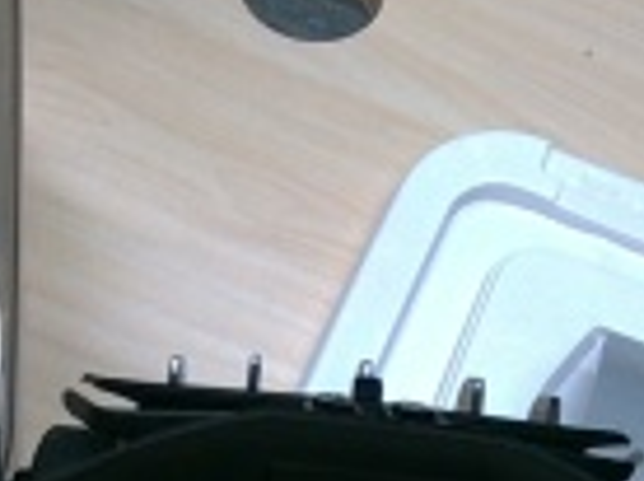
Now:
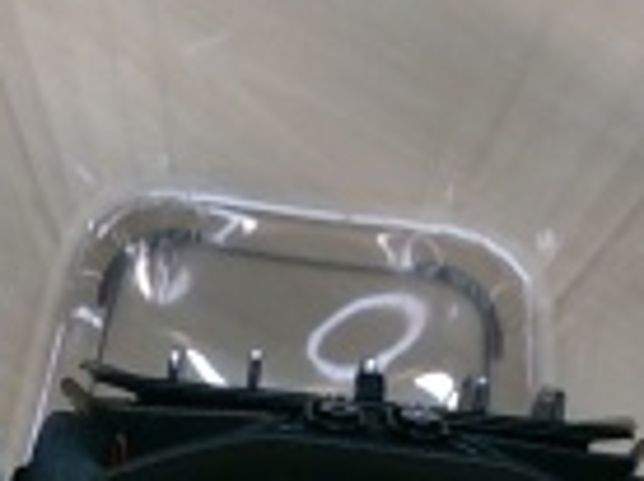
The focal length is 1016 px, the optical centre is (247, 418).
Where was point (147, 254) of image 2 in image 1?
out of view
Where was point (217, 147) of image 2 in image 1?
out of view
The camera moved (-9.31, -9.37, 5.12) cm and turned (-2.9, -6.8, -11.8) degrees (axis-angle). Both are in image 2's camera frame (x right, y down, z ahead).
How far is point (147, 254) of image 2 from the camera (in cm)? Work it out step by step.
Match in image 1: out of view, so can't triangulate
Depth ~ 26.8 cm
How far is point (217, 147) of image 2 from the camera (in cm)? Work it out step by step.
Match in image 1: out of view, so can't triangulate
Depth ~ 28.0 cm
